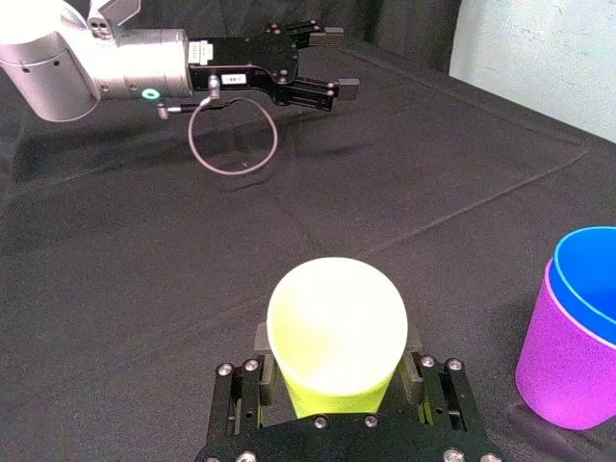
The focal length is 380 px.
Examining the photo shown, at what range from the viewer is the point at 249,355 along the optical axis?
23.9cm

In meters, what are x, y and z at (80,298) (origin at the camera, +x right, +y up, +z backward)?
(-0.174, -0.046, -0.282)

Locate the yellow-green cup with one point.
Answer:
(337, 337)

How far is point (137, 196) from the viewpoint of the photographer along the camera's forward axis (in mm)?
380

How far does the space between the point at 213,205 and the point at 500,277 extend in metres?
0.254

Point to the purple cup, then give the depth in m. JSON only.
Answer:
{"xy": [568, 376], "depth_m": 0.165}

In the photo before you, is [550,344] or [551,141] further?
[551,141]

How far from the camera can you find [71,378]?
0.234 m

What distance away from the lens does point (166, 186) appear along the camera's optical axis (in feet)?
1.282

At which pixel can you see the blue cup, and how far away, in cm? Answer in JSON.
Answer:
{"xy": [589, 279], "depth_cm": 19.0}

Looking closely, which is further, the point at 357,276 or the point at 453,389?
the point at 357,276

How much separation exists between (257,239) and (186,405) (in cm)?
14.4

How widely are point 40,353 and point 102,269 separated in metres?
0.076

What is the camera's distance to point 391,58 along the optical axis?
0.652m

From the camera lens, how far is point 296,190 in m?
0.371

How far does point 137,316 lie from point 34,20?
0.239 meters

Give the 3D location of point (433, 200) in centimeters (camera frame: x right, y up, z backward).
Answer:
(11.1, 3.3, -34.6)

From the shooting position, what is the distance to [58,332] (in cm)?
26.0

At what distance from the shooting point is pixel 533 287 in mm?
265

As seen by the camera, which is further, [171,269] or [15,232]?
[15,232]
